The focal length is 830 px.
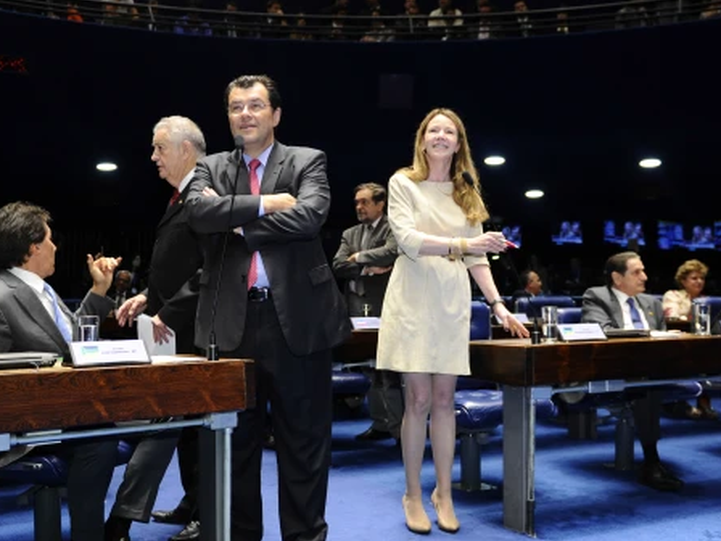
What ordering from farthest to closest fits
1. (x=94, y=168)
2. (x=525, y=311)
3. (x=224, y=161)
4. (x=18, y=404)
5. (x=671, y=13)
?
(x=94, y=168) → (x=671, y=13) → (x=525, y=311) → (x=224, y=161) → (x=18, y=404)

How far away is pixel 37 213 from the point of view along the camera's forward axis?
2551mm

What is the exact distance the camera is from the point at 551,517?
3.32 m

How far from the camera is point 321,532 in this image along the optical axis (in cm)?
263

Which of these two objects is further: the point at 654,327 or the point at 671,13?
the point at 671,13

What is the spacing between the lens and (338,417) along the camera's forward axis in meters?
5.94

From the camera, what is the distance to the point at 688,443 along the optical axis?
16.7 feet

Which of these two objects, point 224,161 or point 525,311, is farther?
point 525,311

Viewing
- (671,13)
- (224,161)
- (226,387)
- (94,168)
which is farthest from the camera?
(94,168)

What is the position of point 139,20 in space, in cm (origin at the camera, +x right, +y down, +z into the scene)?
(-268, -303, 1001)

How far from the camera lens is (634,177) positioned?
39.6ft

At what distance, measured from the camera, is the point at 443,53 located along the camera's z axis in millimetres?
10686

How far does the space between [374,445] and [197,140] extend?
2530 millimetres

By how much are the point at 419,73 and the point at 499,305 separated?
8.14 m

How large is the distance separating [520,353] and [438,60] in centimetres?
834

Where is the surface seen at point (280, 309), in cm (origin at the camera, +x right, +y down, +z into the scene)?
(-25, 12, 253)

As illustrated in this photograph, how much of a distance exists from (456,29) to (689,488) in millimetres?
7975

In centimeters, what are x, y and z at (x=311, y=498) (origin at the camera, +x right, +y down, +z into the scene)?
(-16, 73, 261)

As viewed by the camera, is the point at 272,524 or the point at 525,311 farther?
the point at 525,311

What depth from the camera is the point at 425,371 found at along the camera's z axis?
2.96 meters

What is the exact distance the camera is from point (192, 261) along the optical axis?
2904 millimetres

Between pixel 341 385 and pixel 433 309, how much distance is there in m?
1.77

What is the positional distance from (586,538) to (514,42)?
8.49m
